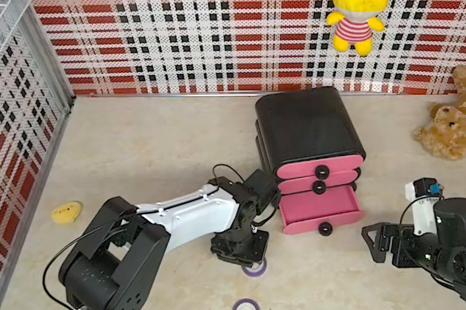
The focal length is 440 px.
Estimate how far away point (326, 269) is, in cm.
92.4
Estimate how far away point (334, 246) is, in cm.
95.1
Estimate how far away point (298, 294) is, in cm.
89.3
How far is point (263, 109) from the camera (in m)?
1.002
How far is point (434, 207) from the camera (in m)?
0.649
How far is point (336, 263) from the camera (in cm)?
93.6
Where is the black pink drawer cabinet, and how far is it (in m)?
(311, 147), 0.924 m
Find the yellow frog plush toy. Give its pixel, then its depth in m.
(359, 0), 0.937 m
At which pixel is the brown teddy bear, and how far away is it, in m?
(451, 131), 1.044 m
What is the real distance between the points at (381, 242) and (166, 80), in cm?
79.1
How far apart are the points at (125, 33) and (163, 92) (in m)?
0.214
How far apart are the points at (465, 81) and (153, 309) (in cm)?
95.0
